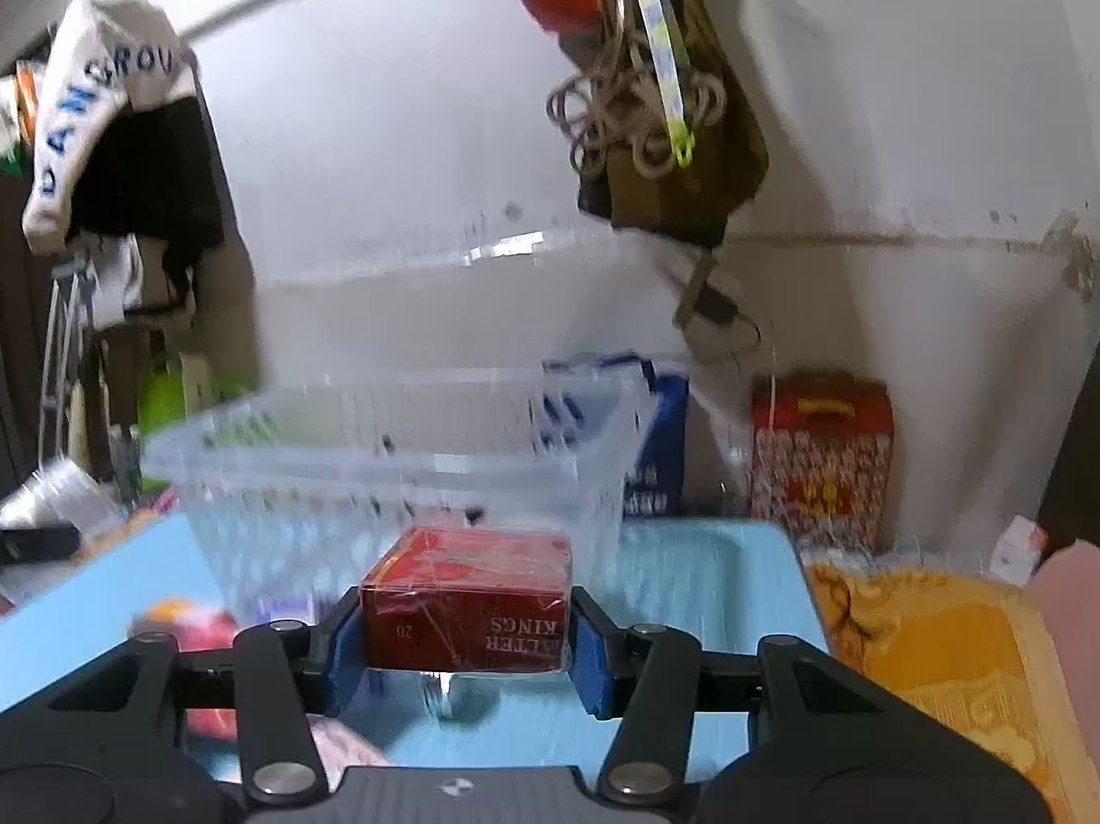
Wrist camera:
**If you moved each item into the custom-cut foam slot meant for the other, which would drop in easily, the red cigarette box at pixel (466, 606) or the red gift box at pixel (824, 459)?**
the red cigarette box

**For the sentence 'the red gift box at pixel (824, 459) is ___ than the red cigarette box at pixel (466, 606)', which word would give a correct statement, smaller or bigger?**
bigger

